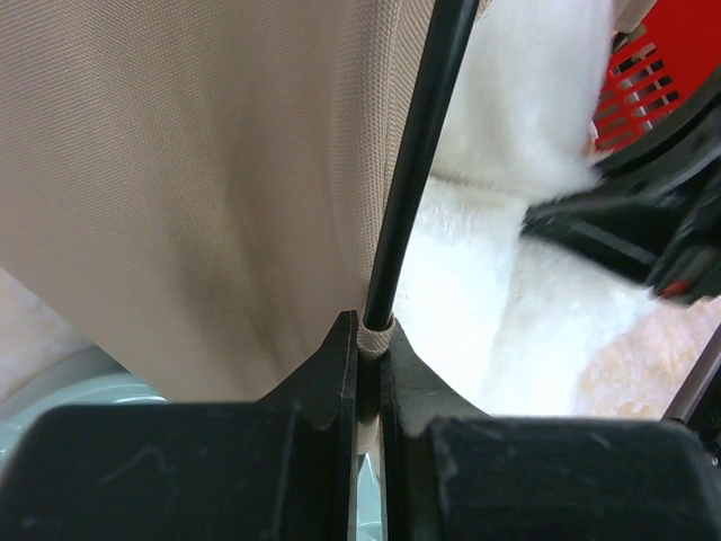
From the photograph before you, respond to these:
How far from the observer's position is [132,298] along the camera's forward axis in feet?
0.598

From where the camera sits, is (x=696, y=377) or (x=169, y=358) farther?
(x=696, y=377)

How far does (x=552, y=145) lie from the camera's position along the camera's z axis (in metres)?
0.239

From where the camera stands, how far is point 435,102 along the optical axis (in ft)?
0.252

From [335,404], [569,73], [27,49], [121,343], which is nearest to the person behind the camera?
[335,404]

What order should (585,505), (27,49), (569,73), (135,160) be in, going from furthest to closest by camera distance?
1. (569,73)
2. (135,160)
3. (27,49)
4. (585,505)

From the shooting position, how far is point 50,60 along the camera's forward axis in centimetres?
13.2

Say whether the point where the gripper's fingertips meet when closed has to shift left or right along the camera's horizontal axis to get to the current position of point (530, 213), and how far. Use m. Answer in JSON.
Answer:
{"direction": "right", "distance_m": 0.092}

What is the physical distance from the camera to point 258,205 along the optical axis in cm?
17.5

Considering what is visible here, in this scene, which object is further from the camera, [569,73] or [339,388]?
[569,73]

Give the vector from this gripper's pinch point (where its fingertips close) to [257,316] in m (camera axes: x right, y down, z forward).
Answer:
(-0.048, 0.000, 0.040)

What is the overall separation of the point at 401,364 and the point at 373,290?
1.8 centimetres

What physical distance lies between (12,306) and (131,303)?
109mm

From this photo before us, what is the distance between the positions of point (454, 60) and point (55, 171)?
0.146 meters

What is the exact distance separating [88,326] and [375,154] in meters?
0.161

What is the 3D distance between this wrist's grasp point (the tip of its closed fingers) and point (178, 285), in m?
0.086

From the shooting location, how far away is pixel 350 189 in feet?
0.354

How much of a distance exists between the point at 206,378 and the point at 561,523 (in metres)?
0.192

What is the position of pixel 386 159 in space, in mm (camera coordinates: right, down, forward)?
(5, -26, 101)

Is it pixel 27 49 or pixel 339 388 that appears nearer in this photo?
pixel 339 388

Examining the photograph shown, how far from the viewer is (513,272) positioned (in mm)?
262

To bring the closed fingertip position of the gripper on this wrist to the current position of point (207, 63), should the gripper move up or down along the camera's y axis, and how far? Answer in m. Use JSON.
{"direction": "up", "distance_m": 0.092}

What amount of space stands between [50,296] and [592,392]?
1.449 feet

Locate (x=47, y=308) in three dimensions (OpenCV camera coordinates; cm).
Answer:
(-17.9, 2.1, 24.4)

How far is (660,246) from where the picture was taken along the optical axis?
21.0 cm

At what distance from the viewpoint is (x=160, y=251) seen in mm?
175

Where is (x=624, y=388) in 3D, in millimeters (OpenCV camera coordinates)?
(265, 120, 448)
